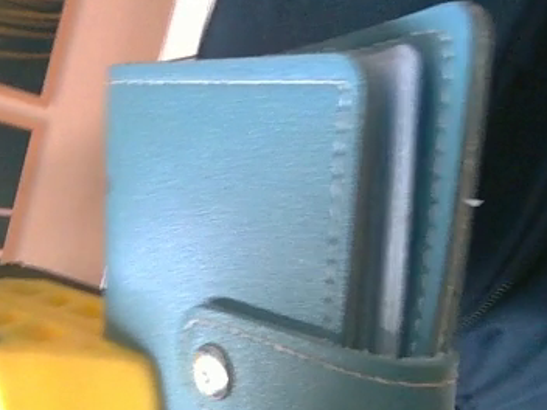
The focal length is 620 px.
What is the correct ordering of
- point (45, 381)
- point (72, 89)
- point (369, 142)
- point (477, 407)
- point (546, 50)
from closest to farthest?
point (369, 142) → point (45, 381) → point (546, 50) → point (477, 407) → point (72, 89)

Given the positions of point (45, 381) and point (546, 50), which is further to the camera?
point (546, 50)

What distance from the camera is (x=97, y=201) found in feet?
2.57

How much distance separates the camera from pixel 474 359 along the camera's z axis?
216 millimetres

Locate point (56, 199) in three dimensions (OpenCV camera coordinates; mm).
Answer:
(-278, -7, 762)

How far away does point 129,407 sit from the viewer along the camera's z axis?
11.9 centimetres

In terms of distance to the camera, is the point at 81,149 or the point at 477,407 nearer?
the point at 477,407

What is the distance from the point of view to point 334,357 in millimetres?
84

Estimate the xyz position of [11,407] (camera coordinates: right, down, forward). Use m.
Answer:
(-0.051, 0.040, 0.112)

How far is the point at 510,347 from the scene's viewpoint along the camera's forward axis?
207mm

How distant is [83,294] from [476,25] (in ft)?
0.38

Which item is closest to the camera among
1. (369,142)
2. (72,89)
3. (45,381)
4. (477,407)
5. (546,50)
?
(369,142)

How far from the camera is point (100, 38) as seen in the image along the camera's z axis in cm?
76.8

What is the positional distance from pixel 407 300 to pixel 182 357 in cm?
4.5

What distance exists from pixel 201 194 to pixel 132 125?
0.93 inches

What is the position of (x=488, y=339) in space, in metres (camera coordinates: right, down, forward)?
(0.071, 0.045, 0.210)

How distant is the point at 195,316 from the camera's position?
0.10m

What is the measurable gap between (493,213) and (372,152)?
12.8 centimetres

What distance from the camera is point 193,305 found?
10.8 cm

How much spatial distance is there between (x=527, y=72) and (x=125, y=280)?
133 mm

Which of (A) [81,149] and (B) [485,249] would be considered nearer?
(B) [485,249]

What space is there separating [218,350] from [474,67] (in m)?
0.06

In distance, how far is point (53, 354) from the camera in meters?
0.12
